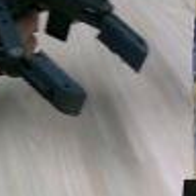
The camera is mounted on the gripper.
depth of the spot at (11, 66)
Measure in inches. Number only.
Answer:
11.1
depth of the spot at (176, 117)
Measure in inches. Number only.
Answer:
14.1
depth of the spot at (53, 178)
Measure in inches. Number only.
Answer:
13.6
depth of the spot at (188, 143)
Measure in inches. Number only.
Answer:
13.1
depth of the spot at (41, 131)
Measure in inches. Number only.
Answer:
15.3
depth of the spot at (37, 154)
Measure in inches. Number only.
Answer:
14.6
